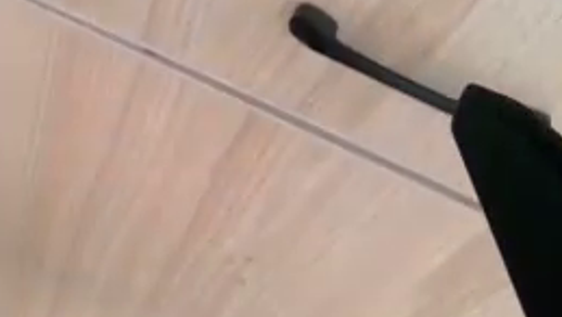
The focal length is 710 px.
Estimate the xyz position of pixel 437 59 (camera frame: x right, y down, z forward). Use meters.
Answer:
(0.073, -0.048, 0.364)

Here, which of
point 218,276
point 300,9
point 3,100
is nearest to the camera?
point 300,9

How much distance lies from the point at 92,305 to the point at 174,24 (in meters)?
0.372

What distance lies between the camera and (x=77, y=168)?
0.494m

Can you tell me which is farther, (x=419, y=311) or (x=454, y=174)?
(x=419, y=311)

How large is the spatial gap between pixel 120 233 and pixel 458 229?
0.247 metres

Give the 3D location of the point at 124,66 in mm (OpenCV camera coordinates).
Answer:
(-91, -54, 406)

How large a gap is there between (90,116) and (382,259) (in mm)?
218

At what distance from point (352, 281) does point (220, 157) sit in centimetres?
14.5

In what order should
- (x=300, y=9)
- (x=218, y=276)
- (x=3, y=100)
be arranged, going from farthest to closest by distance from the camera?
(x=218, y=276) > (x=3, y=100) > (x=300, y=9)

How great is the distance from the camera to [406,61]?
0.368 metres

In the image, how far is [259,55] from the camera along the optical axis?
382 millimetres

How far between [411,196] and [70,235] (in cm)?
28.1

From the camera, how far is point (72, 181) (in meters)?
0.507

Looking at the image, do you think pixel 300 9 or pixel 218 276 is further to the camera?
pixel 218 276

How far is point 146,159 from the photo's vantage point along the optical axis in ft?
1.536

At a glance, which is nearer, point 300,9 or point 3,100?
point 300,9

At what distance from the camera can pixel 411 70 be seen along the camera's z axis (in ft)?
1.220

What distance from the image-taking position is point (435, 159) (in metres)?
0.415

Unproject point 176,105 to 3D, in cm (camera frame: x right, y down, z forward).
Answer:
(-6.3, -3.2, 42.3)

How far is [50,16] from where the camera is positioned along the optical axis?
38.6cm

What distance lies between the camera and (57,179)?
50.9 cm

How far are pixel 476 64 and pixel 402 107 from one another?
45 millimetres
